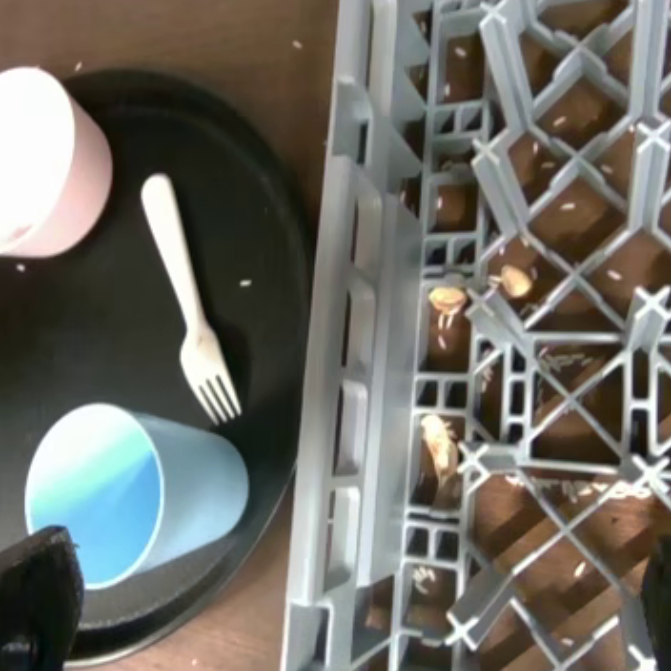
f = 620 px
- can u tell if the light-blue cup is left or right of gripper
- Left
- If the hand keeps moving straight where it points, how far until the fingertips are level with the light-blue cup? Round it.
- 7 inches
